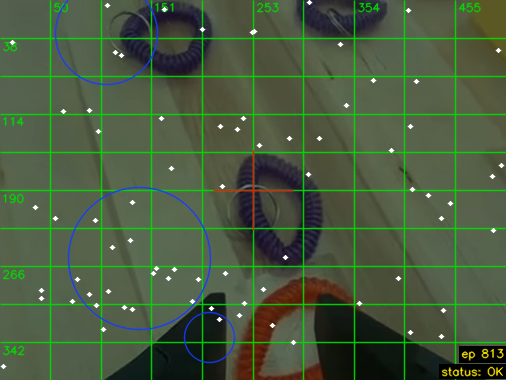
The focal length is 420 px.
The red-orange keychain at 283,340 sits 65mm from the gripper's fingertips.
